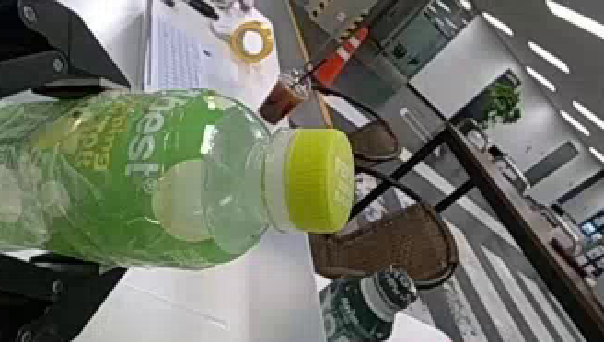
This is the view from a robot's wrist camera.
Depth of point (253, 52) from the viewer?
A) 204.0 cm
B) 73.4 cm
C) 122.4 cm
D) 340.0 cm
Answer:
C) 122.4 cm
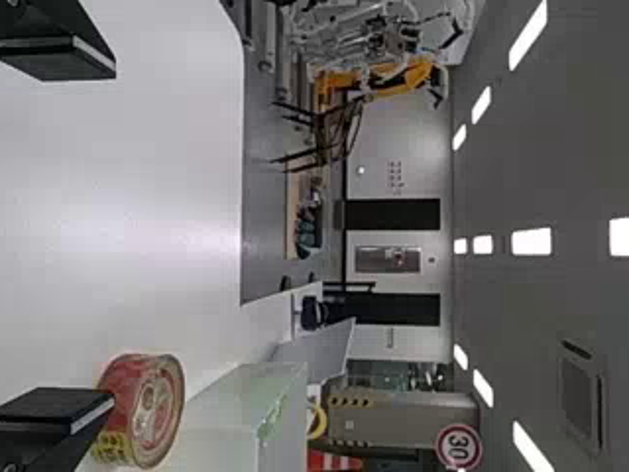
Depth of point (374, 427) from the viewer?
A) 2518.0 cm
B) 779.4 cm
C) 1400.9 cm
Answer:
B) 779.4 cm
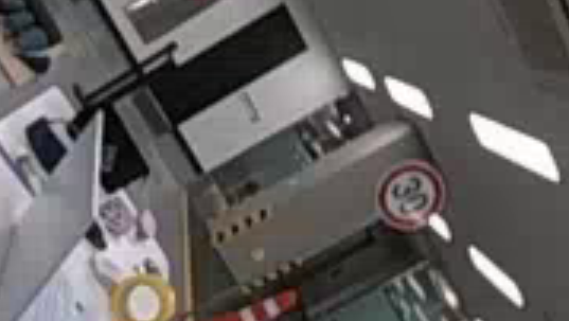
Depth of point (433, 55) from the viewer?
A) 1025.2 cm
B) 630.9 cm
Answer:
B) 630.9 cm
